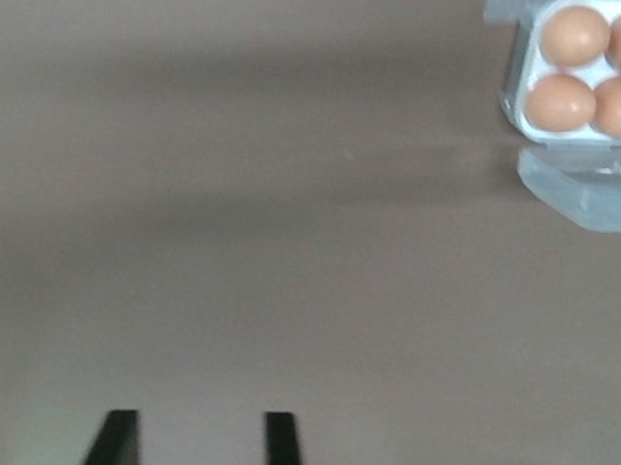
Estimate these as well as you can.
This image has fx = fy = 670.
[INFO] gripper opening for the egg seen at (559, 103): 5 cm
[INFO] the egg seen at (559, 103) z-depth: 45 cm
